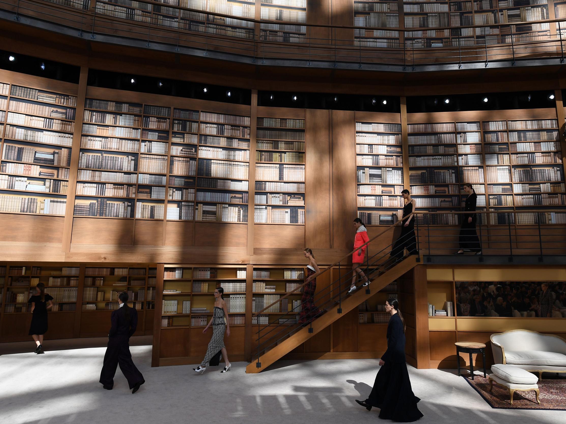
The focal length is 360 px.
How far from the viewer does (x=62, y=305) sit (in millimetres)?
8603

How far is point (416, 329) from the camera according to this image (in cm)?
593

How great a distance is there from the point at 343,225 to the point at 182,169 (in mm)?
3203

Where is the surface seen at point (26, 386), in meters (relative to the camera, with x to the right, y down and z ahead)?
(-3.50, 2.39, 5.04)

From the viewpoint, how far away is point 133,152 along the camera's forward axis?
21.3 feet

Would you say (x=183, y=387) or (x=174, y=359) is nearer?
(x=183, y=387)

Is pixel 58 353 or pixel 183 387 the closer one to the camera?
pixel 183 387

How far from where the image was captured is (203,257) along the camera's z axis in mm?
6494

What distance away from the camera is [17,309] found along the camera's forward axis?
325 inches

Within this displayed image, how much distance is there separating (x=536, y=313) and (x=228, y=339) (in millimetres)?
5284

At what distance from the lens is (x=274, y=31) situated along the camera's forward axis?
23.9 feet

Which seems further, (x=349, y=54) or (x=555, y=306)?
(x=349, y=54)

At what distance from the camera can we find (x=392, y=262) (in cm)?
662

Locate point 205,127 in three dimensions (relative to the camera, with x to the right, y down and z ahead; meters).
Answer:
(-1.47, -1.61, 6.93)

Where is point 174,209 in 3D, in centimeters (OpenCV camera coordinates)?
(-194, -5, 654)

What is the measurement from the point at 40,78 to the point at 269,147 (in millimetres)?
4043

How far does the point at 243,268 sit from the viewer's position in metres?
6.70

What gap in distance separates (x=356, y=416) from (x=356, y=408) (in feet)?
0.80

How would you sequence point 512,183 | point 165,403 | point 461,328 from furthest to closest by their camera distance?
point 512,183 → point 461,328 → point 165,403

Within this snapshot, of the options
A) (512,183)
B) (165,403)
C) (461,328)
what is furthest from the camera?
(512,183)

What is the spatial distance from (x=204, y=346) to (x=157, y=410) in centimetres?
216

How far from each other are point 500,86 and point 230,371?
7494 mm

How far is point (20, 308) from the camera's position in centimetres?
828
